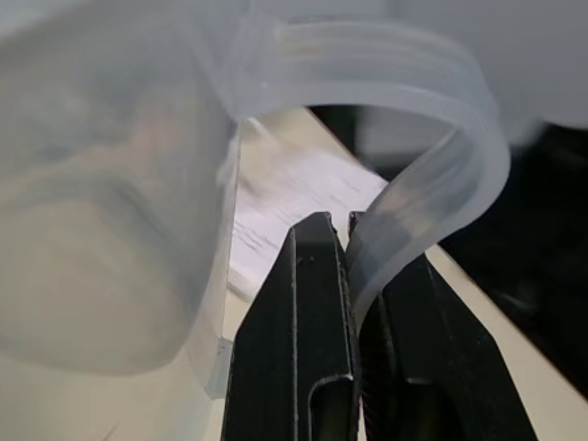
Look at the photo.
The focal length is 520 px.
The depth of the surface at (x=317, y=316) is 65 millimeters.
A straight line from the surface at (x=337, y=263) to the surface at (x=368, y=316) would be 9 millimeters long.
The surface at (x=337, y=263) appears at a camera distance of 70 millimeters.
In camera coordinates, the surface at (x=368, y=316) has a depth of 73 millimeters.
